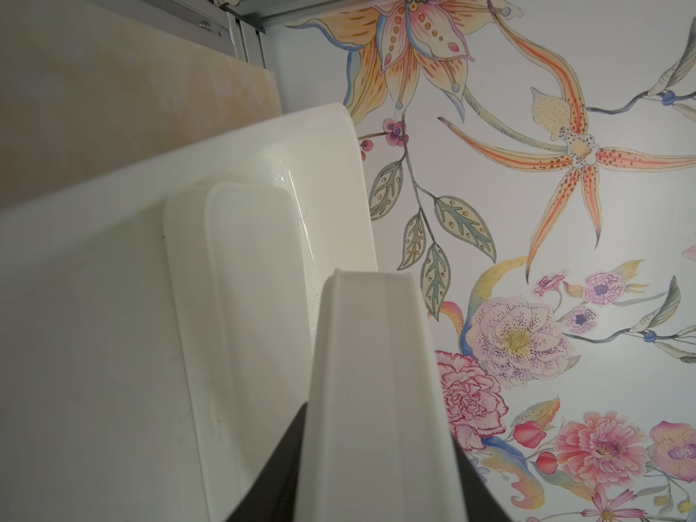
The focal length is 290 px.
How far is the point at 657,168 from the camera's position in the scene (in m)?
0.243

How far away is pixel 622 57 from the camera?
224 mm

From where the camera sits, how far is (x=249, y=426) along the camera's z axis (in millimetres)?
150

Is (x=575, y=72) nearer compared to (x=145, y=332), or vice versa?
(x=145, y=332)

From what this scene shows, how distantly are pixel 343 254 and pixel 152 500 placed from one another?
19.8cm

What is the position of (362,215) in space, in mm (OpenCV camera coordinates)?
(14, -39, 264)

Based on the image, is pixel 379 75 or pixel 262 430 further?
pixel 379 75

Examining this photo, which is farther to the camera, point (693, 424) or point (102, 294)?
point (693, 424)

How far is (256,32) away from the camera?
265 mm

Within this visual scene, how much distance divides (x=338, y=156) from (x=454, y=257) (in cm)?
16.9

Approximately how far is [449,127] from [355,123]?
94 mm

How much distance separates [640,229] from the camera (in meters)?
0.263

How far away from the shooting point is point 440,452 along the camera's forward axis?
6.3 centimetres

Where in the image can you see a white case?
(373, 383)

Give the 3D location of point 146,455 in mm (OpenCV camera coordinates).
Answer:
(-84, 77, 132)

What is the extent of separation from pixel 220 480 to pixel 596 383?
400 mm

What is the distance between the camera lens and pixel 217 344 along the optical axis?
137 mm

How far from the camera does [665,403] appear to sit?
12.38 inches
